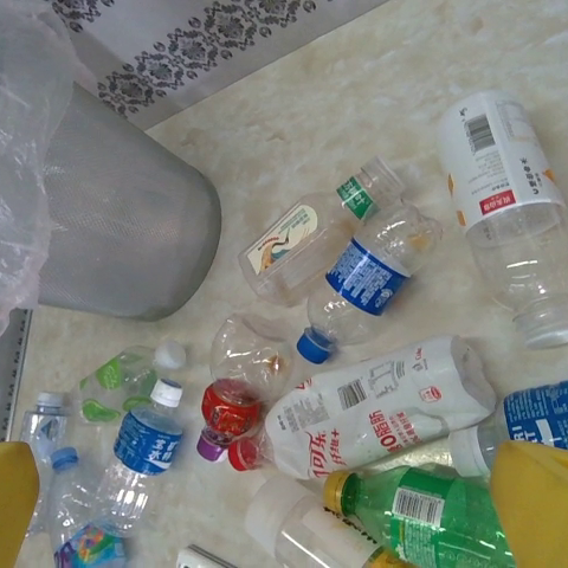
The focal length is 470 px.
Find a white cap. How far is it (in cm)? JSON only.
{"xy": [170, 355], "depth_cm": 50.2}
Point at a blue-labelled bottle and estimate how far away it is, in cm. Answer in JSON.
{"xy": [392, 247], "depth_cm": 36.0}
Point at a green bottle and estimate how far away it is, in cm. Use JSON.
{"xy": [436, 517], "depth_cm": 28.8}
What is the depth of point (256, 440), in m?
0.433
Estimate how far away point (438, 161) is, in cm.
41.3
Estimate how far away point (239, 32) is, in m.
0.542
